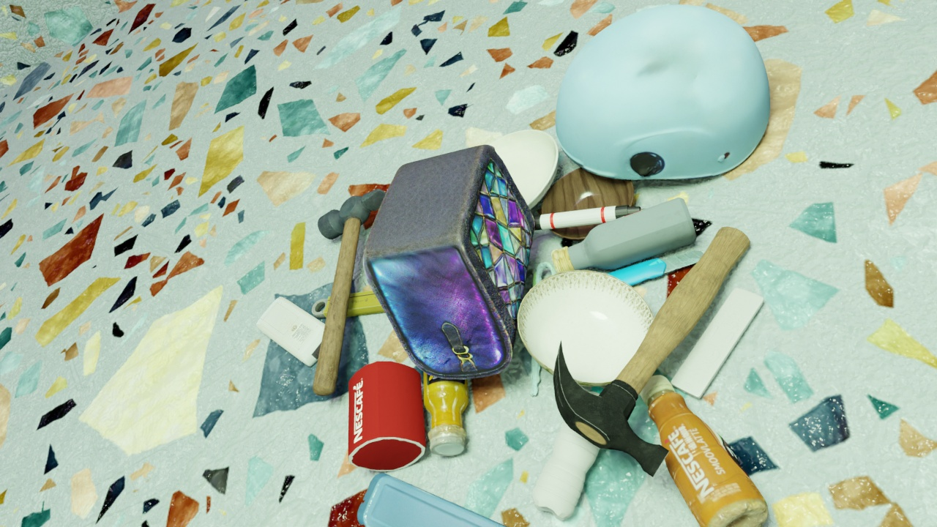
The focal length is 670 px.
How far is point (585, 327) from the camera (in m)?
0.693
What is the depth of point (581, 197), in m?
0.842
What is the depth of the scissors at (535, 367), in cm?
79.9
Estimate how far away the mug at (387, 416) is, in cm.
78.4
